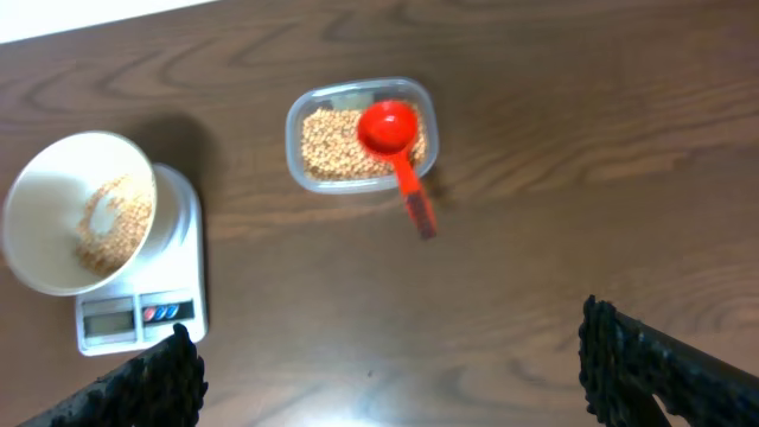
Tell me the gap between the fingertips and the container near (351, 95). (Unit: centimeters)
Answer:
Around 37.2 centimeters
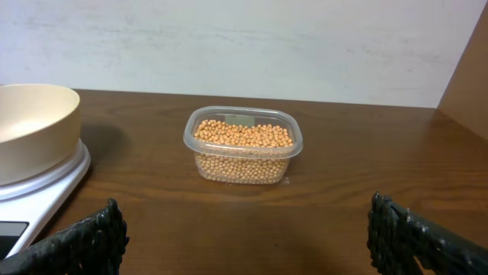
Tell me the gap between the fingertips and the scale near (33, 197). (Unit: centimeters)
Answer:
Around 29.9 centimeters
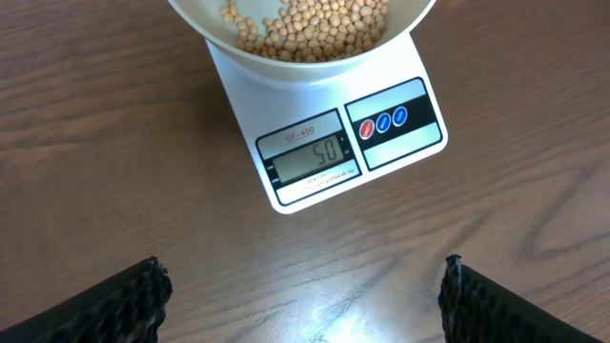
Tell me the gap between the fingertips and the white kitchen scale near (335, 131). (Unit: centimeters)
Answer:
Around 16.0 centimeters
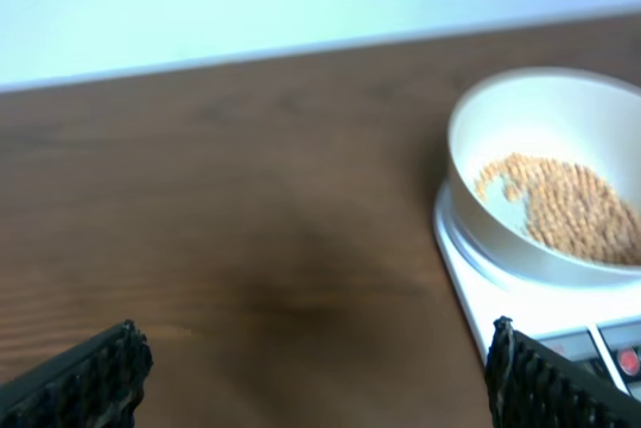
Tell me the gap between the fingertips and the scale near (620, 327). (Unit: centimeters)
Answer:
Around 27.4 centimeters
